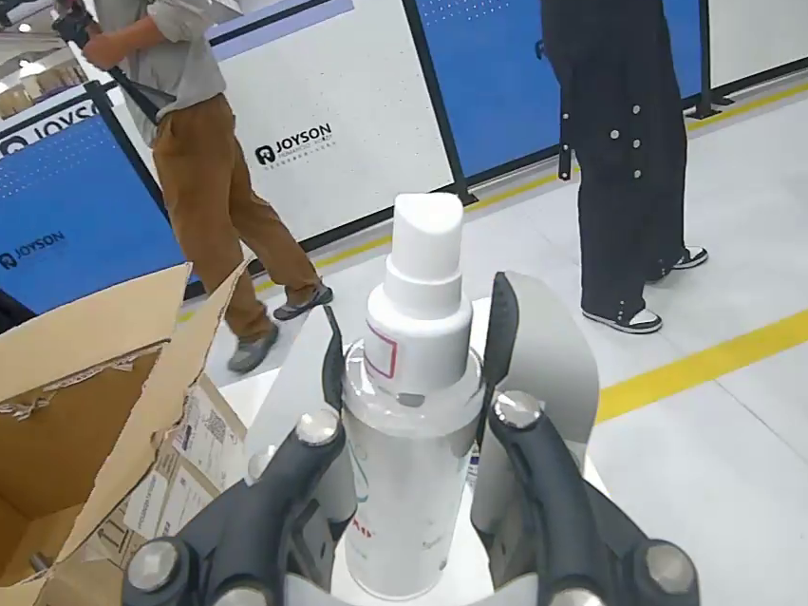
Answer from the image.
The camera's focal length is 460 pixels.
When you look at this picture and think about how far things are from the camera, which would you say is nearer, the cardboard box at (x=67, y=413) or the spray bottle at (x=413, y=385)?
The spray bottle sits closer.
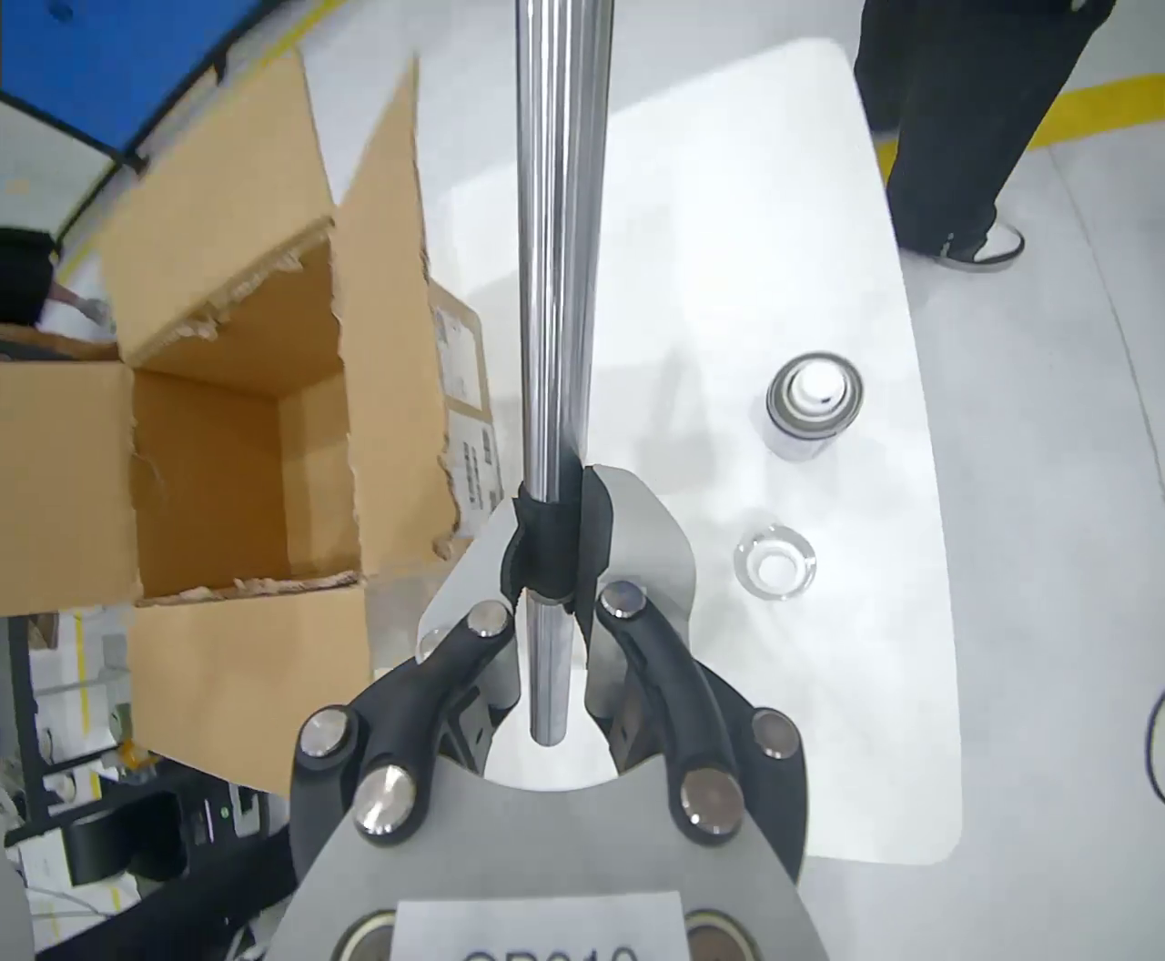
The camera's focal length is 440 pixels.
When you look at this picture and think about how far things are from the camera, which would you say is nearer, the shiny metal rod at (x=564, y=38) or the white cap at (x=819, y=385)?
The shiny metal rod sits closer.
